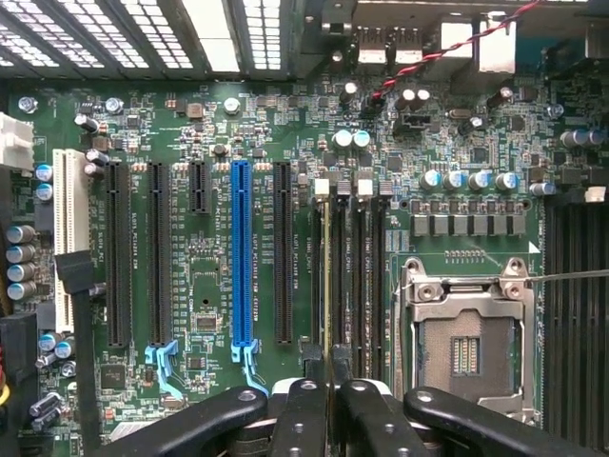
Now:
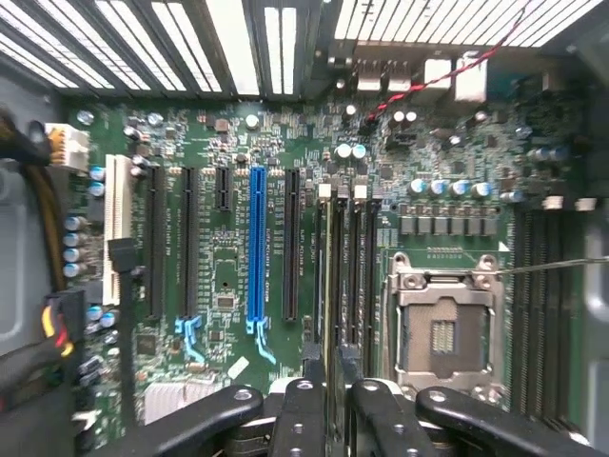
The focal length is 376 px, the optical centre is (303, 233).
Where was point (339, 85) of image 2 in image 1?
[335, 58]
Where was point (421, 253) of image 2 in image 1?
[437, 258]
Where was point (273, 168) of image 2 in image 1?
[259, 162]
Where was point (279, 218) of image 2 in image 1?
[267, 221]
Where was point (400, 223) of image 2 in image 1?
[412, 223]
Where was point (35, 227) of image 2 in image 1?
out of view
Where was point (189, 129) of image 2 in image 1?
[156, 116]
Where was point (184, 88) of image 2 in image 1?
[145, 64]
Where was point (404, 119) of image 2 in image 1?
[416, 98]
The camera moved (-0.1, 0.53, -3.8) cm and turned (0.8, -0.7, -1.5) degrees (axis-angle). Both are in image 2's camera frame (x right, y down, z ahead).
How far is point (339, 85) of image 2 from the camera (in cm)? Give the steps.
Match in image 1: (335, 58)
Lens distortion: small
Without the rotation = (335, 58) rotated by (-0.8, 0.7, 1.5) degrees = (344, 65)
Shift in y = 65 - 85 = -20 px
Pixels from centre = 65 - 233 = -168 px
Depth = (focal length * move down - pixels from centre * move ahead) / shift = (376 * 0.53 - (-168) * (-3.8)) / (-20) = (199.28 - 638.4) / (-20) = -439.12 / (-20) = 22.0 cm
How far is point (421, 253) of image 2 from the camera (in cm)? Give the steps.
Match in image 1: (437, 258)
Lens distortion: small
Without the rotation = (437, 258) rotated by (-0.8, 0.7, 1.5) degrees = (442, 267)
Shift in x = 442 - 421 = 21 px
Pixels from centre = 442 - 303 = 139 px
Depth = (focal length * move right - pixels from centre * move ahead) / shift = (376 * (-0.1) - 139 * (-3.8)) / 21 = (-37.6 - (-528.2)) / 21 = 490.6 / 21 = 23.4 cm
